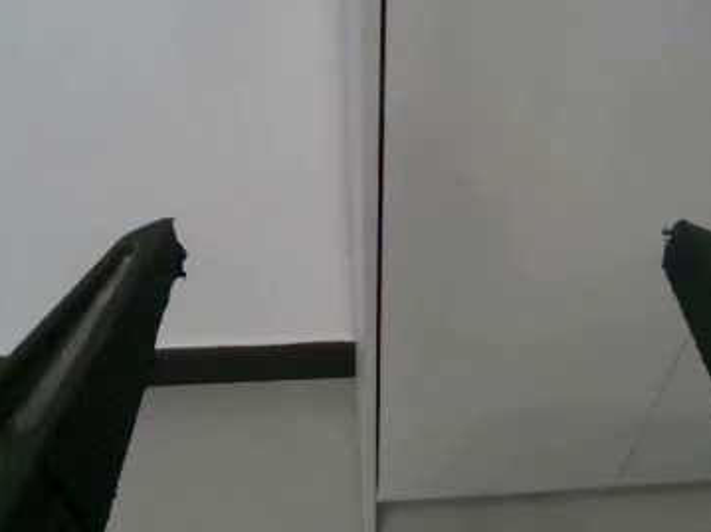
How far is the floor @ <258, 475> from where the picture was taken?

34.2 in

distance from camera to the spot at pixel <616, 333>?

21.0 in

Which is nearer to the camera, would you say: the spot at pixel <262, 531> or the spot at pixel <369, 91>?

the spot at pixel <369, 91>

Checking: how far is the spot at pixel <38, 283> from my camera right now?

32.9 in

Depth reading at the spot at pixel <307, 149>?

28.7 in

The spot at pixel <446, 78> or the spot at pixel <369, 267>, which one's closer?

the spot at pixel <446, 78>

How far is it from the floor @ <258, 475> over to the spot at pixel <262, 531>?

2.9 in

